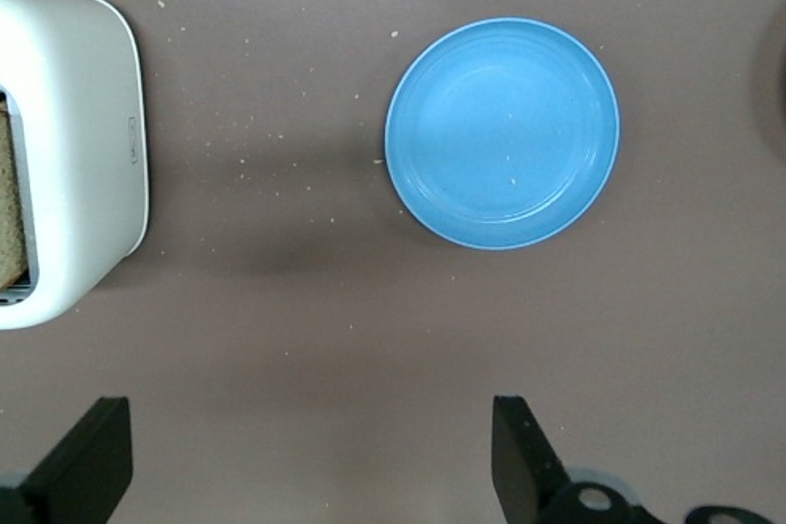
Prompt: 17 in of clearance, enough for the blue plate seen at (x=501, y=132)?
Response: Yep.

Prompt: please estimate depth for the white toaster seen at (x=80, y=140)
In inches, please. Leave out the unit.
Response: 15.8

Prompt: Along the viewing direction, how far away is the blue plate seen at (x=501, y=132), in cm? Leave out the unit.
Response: 53.5

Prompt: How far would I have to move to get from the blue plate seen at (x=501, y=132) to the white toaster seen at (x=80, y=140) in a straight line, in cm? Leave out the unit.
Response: 33.7

